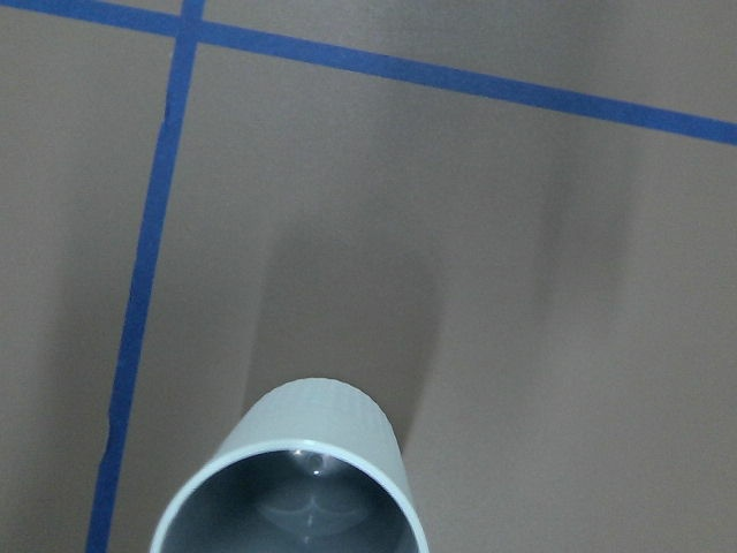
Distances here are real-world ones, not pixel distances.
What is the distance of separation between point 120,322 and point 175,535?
0.392 feet

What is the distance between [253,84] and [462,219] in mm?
115

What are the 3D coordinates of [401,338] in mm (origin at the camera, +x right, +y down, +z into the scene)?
(15, 30, 251)

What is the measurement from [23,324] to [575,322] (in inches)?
10.20

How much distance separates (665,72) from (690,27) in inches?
0.95

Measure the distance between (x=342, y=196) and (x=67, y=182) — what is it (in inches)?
5.03

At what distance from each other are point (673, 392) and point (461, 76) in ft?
0.591

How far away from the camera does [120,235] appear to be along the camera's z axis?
24.8cm

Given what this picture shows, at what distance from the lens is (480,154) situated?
0.248 metres

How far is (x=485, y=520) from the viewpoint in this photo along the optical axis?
25.5 cm

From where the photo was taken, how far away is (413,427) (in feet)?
0.828

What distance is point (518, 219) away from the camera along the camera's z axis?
9.84 inches

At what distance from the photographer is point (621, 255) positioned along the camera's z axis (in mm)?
251

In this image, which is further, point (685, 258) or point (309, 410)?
point (685, 258)

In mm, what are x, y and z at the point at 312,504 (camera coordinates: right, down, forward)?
(-27, 107, 248)

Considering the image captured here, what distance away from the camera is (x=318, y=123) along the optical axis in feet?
0.810

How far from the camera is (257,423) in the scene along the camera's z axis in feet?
0.603

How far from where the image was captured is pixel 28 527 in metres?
0.252

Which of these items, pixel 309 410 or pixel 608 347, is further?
pixel 608 347

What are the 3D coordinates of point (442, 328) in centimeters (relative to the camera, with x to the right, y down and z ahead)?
(3.4, 2.6, 25.1)
